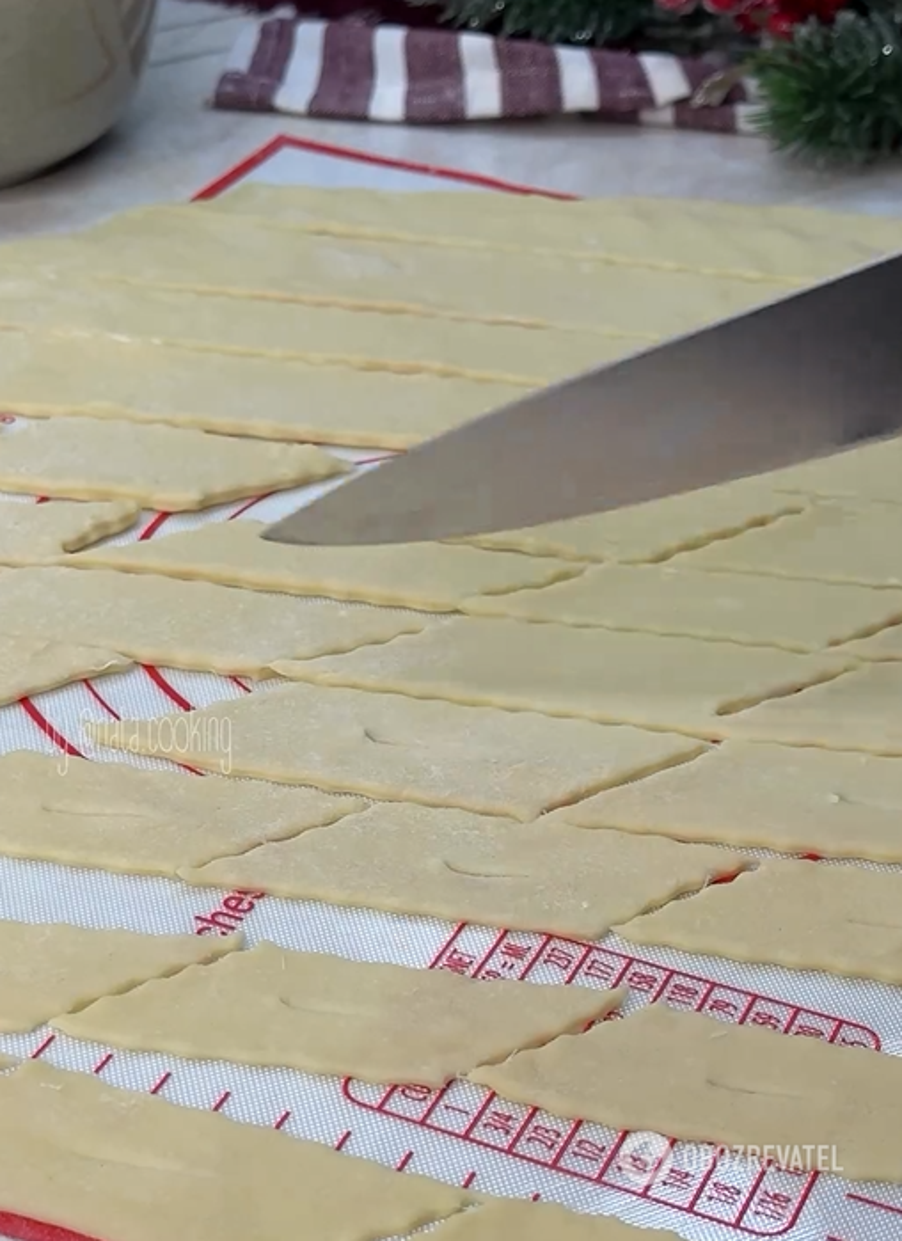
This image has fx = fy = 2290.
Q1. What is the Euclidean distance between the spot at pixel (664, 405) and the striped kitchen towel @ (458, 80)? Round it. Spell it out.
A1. Forty-eight centimetres.

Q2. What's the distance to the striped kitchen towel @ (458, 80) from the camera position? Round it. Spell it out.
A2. One hundred thirty-one centimetres.

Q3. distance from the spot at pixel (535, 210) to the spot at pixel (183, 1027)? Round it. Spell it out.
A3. Fifty-two centimetres.

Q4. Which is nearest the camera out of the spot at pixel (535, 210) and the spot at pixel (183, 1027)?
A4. The spot at pixel (183, 1027).

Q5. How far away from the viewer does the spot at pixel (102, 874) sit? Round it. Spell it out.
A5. Eighty-seven centimetres.

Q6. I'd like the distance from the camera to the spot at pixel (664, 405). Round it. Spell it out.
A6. Eighty-nine centimetres.

